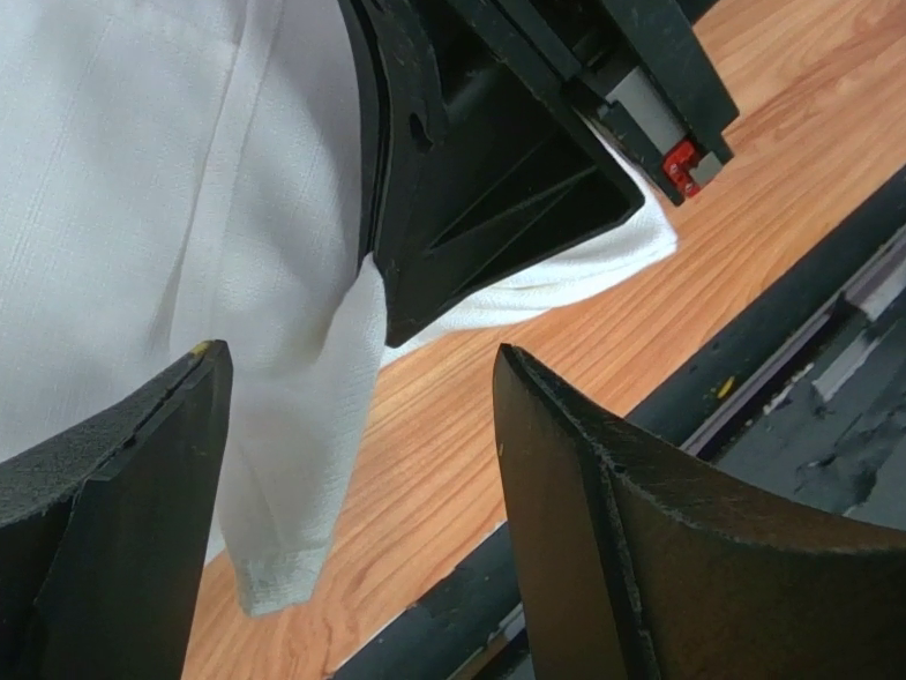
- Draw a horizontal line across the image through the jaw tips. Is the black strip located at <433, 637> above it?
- No.
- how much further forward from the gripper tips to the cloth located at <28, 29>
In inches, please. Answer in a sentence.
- In the pointing direction, the distance still to close between the jaws and the cloth is 3.4 in.
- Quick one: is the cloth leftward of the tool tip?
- yes
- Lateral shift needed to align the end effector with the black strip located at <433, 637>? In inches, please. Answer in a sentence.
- Lining my fingers up with the black strip located at <433, 637> takes a sideways move of 0.9 in right.
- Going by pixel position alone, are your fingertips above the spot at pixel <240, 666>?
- Yes.
